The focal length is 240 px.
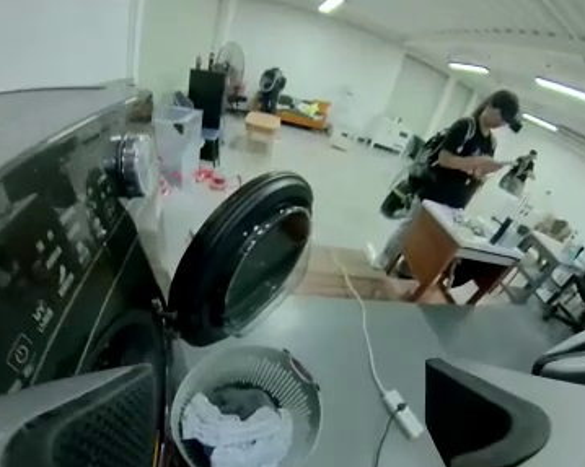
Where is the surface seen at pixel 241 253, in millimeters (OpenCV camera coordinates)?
(-89, 34, 427)

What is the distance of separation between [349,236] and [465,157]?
1.203 metres

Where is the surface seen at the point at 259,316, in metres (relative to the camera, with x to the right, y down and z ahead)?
(-0.080, 0.205, 0.586)

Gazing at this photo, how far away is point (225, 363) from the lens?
1.986 ft

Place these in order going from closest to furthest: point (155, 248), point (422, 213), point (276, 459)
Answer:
point (155, 248) < point (276, 459) < point (422, 213)

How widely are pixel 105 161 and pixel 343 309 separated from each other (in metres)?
1.123

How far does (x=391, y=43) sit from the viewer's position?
4.532 meters

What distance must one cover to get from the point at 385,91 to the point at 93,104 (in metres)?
6.380

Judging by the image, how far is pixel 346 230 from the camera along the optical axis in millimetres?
2333

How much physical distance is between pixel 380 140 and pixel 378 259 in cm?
499.8

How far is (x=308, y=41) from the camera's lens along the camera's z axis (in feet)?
14.547

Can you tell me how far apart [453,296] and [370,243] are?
35.18 inches

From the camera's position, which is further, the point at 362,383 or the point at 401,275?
the point at 401,275

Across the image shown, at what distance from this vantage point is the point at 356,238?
7.365 feet

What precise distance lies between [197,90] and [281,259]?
2.632m

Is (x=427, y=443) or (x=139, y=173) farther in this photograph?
(x=427, y=443)

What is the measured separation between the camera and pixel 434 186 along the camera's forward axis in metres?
1.434

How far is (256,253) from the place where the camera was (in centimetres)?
47.3

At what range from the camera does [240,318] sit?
52.7 centimetres

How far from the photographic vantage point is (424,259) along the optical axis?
4.241ft

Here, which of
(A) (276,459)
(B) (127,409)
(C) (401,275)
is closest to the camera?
(B) (127,409)

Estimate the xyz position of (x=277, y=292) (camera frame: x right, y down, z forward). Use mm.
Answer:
(-39, 158, 651)

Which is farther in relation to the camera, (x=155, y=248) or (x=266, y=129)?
(x=266, y=129)
